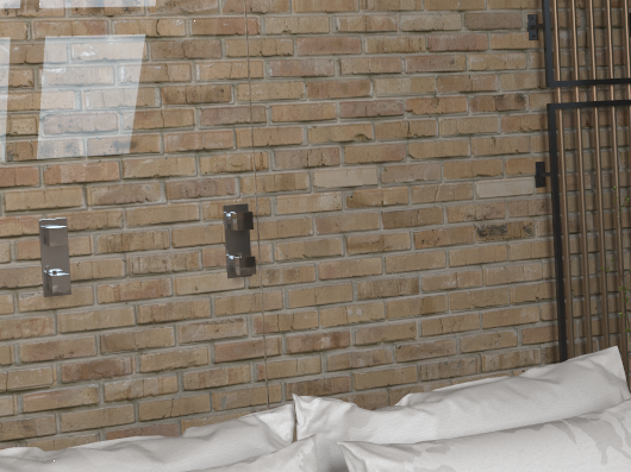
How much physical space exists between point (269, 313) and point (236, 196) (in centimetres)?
29

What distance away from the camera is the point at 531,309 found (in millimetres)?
2803

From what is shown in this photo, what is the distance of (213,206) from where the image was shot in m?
2.43

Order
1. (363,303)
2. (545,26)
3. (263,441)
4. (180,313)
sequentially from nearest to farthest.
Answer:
(263,441), (180,313), (363,303), (545,26)

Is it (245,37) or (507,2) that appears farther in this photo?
(507,2)

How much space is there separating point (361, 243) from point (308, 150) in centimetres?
26

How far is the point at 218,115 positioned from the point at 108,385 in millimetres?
662

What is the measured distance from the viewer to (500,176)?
2743 mm

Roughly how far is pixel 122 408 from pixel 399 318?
0.72m

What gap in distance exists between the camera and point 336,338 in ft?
8.46

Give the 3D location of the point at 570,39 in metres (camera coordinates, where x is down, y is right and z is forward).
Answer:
(-0.51, 0.66, 2.81)

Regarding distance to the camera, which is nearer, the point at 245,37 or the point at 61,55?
the point at 61,55

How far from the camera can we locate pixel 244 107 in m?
2.45

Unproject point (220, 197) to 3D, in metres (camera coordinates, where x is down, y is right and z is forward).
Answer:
(-0.09, -0.22, 2.43)

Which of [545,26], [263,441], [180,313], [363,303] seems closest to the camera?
[263,441]

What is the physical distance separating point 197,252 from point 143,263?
13 centimetres

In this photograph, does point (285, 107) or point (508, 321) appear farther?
point (508, 321)

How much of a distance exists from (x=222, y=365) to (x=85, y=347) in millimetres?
328

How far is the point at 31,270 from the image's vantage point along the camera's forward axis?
2.26 meters

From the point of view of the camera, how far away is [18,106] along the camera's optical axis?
2226mm

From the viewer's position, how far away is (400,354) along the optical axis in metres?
2.65

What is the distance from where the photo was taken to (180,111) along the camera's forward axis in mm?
2379

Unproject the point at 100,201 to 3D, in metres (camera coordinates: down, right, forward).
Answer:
(-0.08, -0.48, 2.32)
